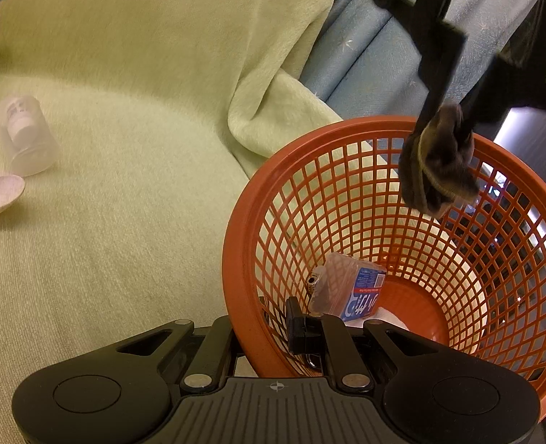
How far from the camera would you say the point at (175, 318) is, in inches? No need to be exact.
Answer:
approx. 7 inches
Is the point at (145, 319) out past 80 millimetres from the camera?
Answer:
yes
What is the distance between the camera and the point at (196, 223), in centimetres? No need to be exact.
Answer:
approx. 27 centimetres
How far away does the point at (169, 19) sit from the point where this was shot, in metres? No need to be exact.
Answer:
approx. 0.27 metres
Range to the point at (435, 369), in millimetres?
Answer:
approx. 52 millimetres
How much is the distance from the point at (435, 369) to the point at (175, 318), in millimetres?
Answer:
approx. 167 millimetres
